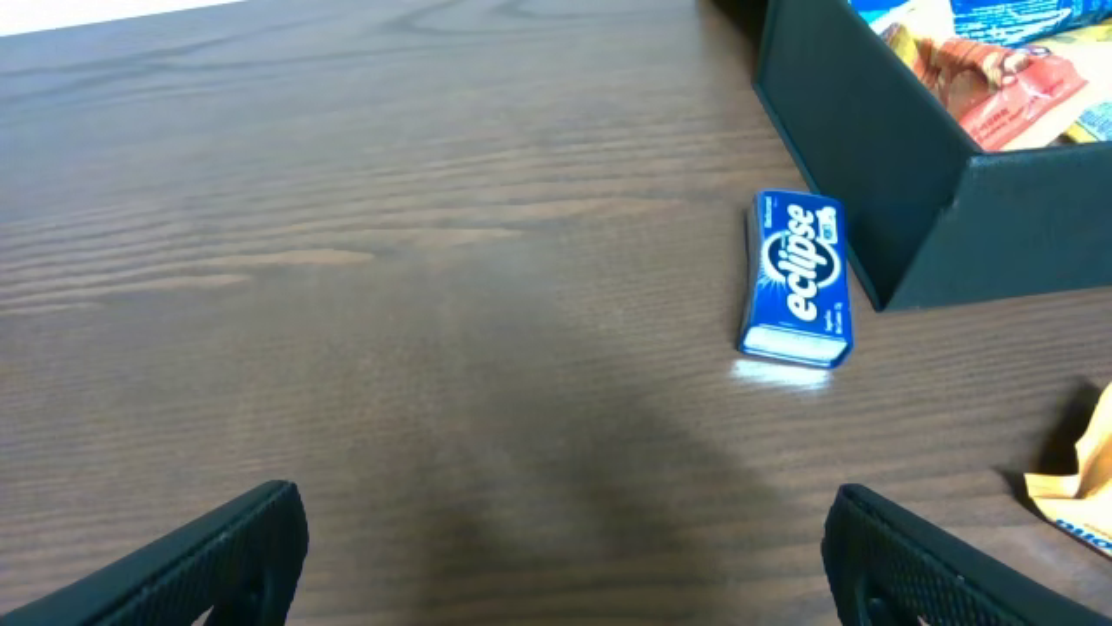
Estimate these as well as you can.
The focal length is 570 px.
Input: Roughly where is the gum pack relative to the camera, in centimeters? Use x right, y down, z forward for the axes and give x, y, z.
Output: (9.3, -1.4, 22.2)
